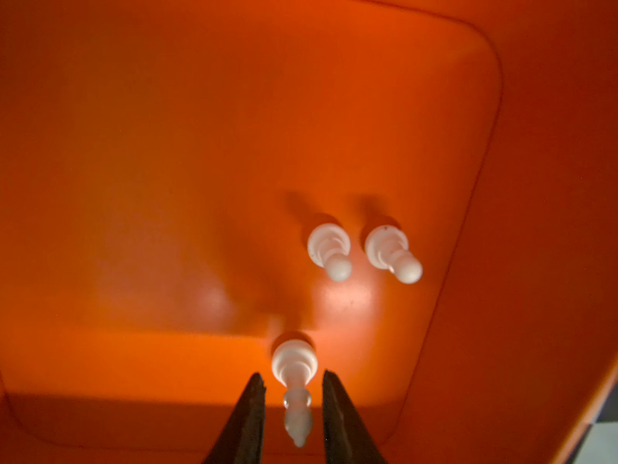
camera-to-point <107, 378> distance - 11 centimetres
camera-to-point <295, 175> distance - 9 centimetres
camera-to-point <267, 440> distance - 13 centimetres
camera-to-point <220, 38> distance - 8 centimetres
camera-to-point <492, 329> distance - 8 centimetres
camera-to-point <395, 226> distance - 10 centimetres
